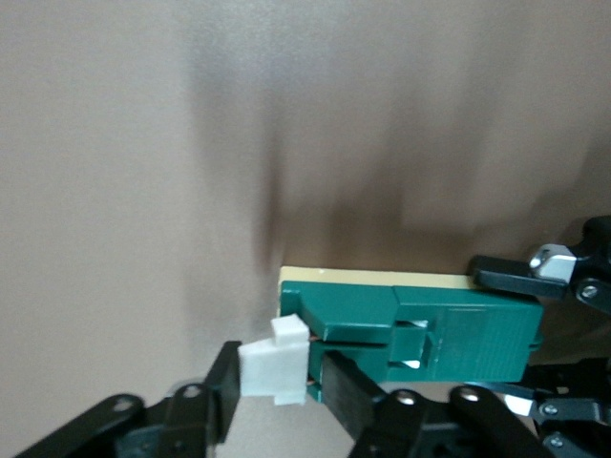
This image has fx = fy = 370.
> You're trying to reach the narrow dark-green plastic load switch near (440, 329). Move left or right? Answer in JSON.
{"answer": "right"}
